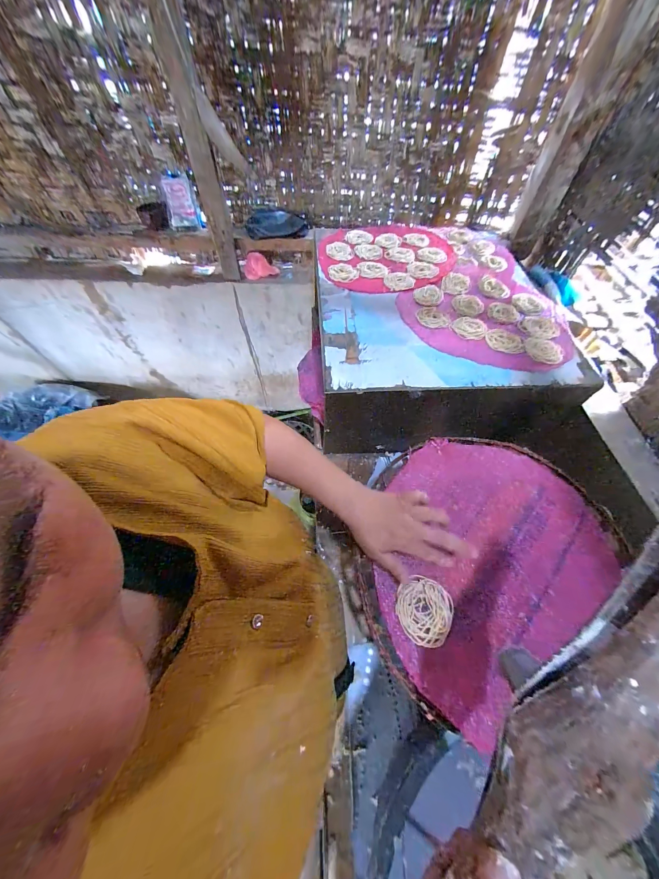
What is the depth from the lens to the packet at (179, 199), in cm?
93.6
